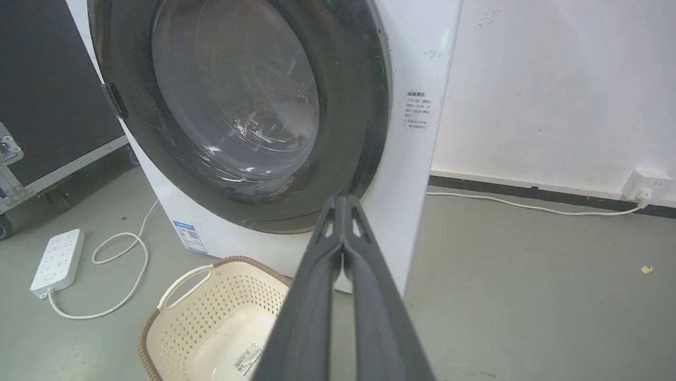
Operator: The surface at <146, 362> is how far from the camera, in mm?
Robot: 389mm.
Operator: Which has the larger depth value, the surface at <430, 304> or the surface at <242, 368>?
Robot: The surface at <430, 304>.
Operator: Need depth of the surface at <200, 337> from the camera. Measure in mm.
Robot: 543mm.
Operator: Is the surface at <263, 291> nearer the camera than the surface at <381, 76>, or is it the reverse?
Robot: The surface at <381, 76>.
